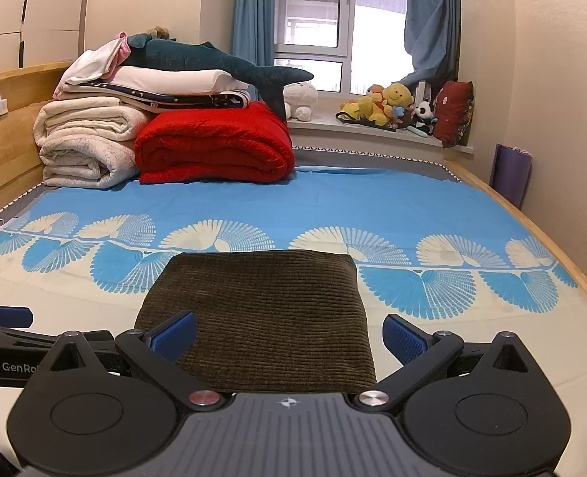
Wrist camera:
The camera's distance to the surface at (x=120, y=75) comes out to 921 mm.
Seen from the camera, of the surface at (x=132, y=182) and the surface at (x=246, y=334) the further one is the surface at (x=132, y=182).
The depth of the surface at (x=251, y=248) is 657 mm.
